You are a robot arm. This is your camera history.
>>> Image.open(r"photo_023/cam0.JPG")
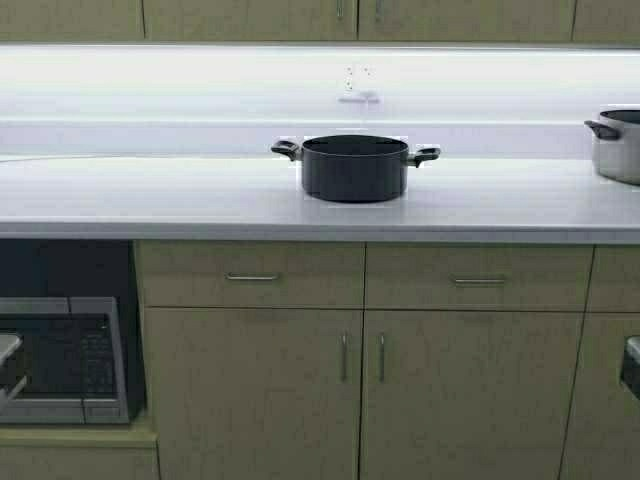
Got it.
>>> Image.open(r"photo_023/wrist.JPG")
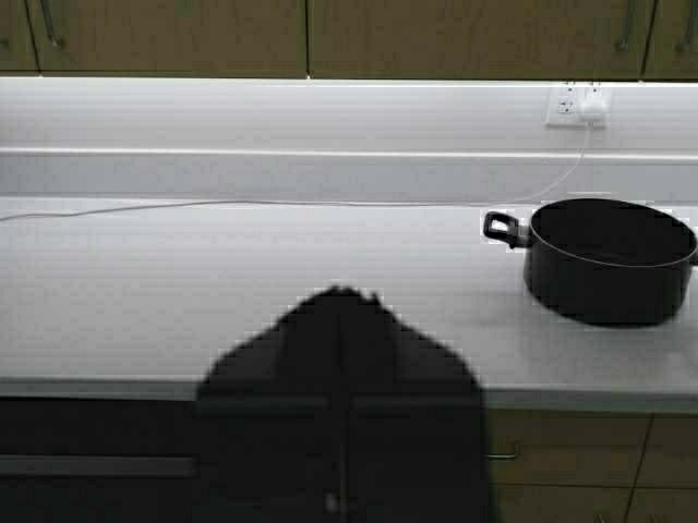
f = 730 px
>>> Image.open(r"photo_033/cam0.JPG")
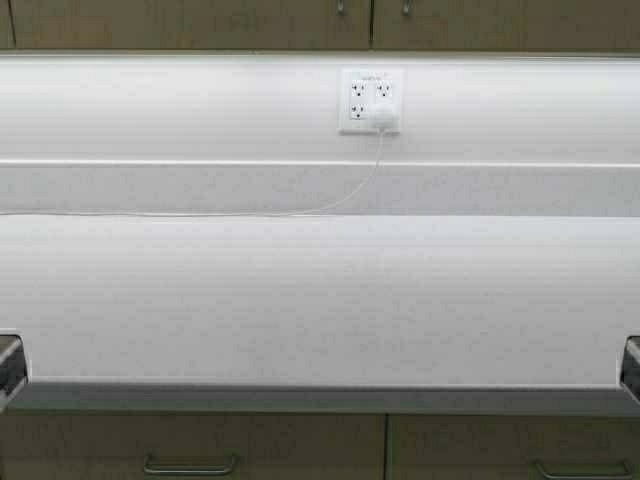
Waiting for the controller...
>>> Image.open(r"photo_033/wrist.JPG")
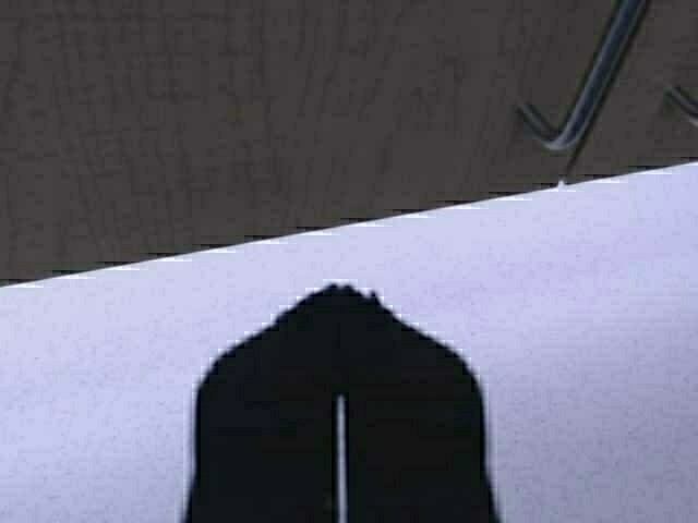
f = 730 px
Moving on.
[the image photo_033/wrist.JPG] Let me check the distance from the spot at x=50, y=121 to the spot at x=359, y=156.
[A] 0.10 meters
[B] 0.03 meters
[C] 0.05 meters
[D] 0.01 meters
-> A
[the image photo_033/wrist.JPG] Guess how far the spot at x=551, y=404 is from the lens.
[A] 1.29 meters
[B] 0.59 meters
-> B
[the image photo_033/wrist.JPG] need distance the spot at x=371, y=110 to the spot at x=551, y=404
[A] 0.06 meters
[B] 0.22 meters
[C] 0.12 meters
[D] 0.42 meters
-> D
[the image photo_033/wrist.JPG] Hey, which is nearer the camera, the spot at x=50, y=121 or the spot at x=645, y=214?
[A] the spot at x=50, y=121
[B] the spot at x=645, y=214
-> A
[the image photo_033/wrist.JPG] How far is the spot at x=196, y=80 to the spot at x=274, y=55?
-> 0.02 meters
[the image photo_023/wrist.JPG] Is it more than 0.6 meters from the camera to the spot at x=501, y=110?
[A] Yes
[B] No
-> A
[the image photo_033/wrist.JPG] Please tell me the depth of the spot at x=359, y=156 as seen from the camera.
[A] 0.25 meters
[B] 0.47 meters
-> A
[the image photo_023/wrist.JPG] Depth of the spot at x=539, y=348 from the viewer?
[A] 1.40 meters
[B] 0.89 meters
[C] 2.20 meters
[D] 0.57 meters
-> B
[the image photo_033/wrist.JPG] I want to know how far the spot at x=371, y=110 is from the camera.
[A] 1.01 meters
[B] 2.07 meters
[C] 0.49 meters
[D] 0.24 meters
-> D
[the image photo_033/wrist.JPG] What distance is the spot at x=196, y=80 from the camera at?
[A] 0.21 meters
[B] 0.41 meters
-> A
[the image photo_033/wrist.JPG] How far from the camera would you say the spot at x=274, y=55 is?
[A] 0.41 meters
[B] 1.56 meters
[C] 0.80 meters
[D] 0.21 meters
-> D
